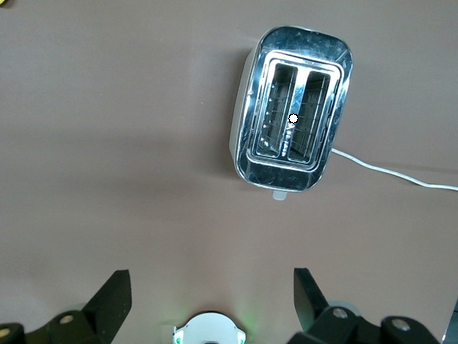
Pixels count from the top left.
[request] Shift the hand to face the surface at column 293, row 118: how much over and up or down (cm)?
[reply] 11.2 to the right, 11.3 up
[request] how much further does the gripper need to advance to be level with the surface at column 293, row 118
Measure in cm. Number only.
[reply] 28.2
